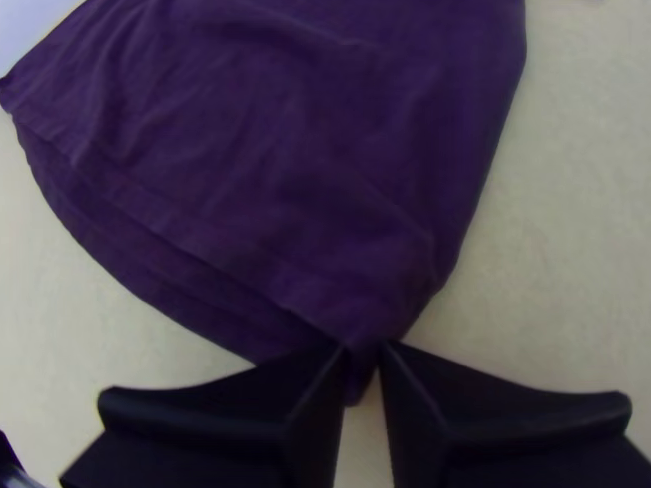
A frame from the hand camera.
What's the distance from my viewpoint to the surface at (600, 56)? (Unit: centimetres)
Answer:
16.7 centimetres.
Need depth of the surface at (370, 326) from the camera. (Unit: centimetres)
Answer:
Roughly 12.2 centimetres.
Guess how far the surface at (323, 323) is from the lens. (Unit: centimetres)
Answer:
Somewhere near 12.5 centimetres.
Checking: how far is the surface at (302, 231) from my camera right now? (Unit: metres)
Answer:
Estimated at 0.138 metres.
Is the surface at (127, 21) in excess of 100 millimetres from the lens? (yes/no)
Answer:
Yes.
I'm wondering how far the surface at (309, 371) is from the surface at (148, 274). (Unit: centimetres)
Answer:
Estimated: 10.5 centimetres.
